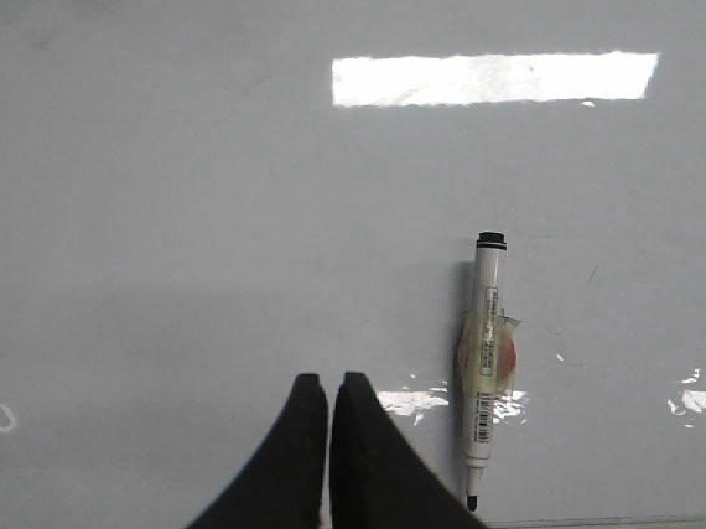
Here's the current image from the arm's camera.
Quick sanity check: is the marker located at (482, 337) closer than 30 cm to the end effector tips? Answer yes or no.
yes
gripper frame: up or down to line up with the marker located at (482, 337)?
down
